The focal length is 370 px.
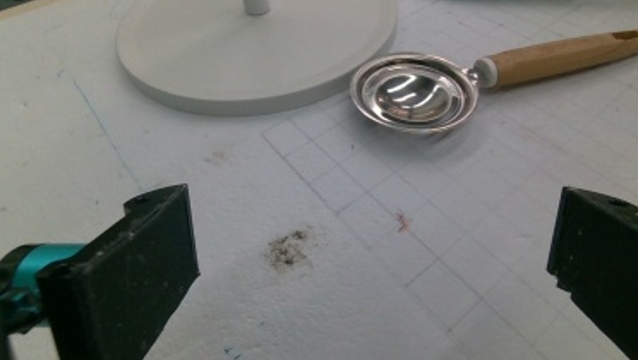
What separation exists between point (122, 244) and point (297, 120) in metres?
0.166

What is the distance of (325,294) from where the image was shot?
15.9 centimetres

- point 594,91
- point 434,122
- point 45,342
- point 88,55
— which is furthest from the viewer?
point 88,55

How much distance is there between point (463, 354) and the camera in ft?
0.459

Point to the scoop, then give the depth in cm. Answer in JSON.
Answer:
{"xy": [417, 90], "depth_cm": 21.5}

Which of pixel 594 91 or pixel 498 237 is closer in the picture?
pixel 498 237

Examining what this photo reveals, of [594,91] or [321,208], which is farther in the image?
[594,91]

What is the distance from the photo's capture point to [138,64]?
0.835 ft

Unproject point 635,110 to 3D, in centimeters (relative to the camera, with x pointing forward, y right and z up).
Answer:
(20.9, 18.5, 4.1)

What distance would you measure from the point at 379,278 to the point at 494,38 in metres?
0.201

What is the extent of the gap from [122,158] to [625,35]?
31.9cm

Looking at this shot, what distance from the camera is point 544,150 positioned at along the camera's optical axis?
19.6cm

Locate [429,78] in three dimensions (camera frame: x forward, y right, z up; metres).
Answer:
(0.222, 0.067, 0.062)

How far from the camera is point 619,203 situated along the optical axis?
0.273ft

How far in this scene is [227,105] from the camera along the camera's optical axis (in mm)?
225

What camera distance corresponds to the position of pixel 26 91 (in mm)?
263

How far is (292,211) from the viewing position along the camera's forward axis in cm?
18.5

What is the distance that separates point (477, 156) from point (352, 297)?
0.103 meters
